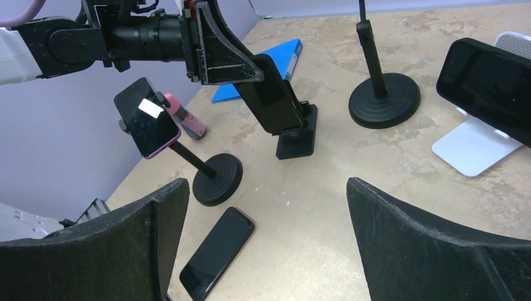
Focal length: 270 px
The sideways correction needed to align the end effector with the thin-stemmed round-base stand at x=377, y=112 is 17.1 centimeters right.
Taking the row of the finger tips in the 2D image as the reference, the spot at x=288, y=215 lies below it.
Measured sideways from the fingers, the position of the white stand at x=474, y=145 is 26.1 centimeters right.
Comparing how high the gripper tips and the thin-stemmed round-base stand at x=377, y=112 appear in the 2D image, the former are lower.
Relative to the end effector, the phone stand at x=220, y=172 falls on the left.
